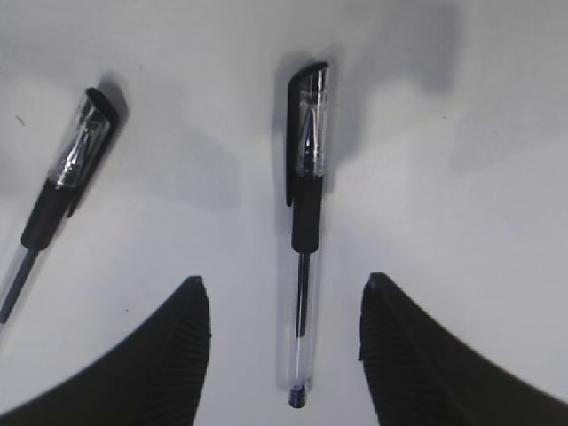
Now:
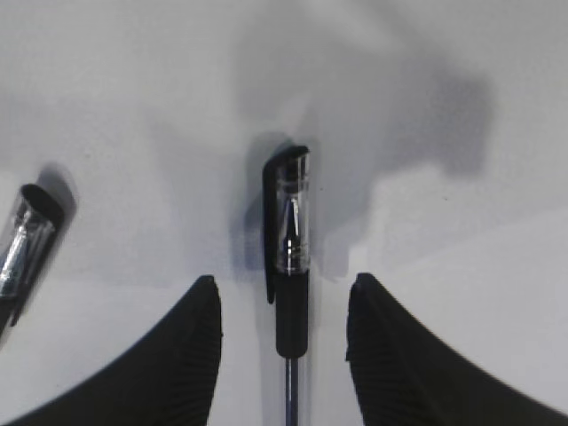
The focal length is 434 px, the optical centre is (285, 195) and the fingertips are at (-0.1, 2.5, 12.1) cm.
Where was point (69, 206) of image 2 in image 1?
[123, 112]
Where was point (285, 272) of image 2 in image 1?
[303, 176]
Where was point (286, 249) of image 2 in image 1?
[305, 154]
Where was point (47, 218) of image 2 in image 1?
[106, 118]
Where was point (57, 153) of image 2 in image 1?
[115, 61]
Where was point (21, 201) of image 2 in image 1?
[86, 100]
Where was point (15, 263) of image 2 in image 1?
[77, 155]
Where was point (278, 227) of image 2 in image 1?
[299, 134]
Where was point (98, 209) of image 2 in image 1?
[148, 116]
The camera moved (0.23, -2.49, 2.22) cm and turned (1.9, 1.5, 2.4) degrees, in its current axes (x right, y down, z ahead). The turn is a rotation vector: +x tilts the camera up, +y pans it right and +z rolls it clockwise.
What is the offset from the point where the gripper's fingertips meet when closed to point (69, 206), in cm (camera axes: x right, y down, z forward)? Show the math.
In image 1: (123, 112)
Lens distortion: small
Without the rotation = (123, 112) rotated by (-1.9, -1.5, -2.4) degrees = (108, 133)
Shift in y = 133 − 206 = -73 px
Pixels from centre = 133 − 195 = -62 px
Depth = (focal length × move down − pixels from centre × move ahead) / shift = (434 × (-2.49) − (-62) × 2.22) / (-73) = (-1080.66 − (-137.64)) / (-73) = -943.02 / (-73) = 12.9 cm
Right of the camera = (x − centre x) × depth / focal length = (69 − 285) × 12.9 / 434 = -6.4 cm
Down from the camera = (y − centre y) × depth / focal length = (206 − 195) × 12.9 / 434 = 0.3 cm
Offset = (right, down, depth) − fingertips = (-6.4, 0.3, 12.9) − (-0.1, 2.5, 12.1) = (-6.3, -2.2, 0.8) cm
Would the fingertips close on that exact spot? no
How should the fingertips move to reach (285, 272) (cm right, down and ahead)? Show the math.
In image 1: (303, 176)
Lens distortion: small
Without the rotation = (303, 176) rotated by (-1.9, -1.5, -2.4) degrees = (291, 190)
Shift in y = 190 − 272 = -82 px
Pixels from centre = 190 − 195 = -5 px
Depth = (focal length × move down − pixels from centre × move ahead) / shift = (434 × (-2.49) − (-5) × 2.22) / (-82) = (-1080.66 − (-11.1)) / (-82) = -1069.56 / (-82) = 13.0 cm
Right of the camera = (x − centre x) × depth / focal length = (285 − 285) × 13.0 / 434 = 0.0 cm
Down from the camera = (y − centre y) × depth / focal length = (272 − 195) × 13.0 / 434 = 2.3 cm
Offset = (right, down, depth) − fingertips = (0.0, 2.3, 13.0) − (-0.1, 2.5, 12.1) = (0.1, -0.2, 0.9) cm
Would the fingertips close on that exact spot? maybe
